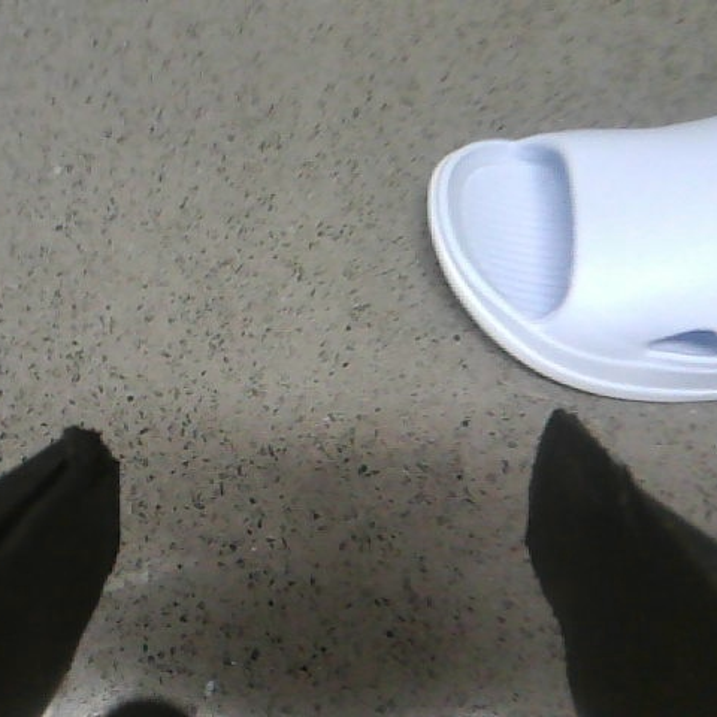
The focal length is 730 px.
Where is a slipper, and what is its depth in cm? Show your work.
Position in the image: (635, 262)
Opposite edges: (619, 130), (634, 399)
Span in pixels = √((634 - 619)² + (399 - 130)²) = 269 px
Real span ≈ 9.7 cm
Depth = focal length · real span / span in pixels = 730 · 9.7 / 269 = 26.3 cm
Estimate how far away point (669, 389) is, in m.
0.260
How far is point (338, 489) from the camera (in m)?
0.252
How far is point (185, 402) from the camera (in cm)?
26.4
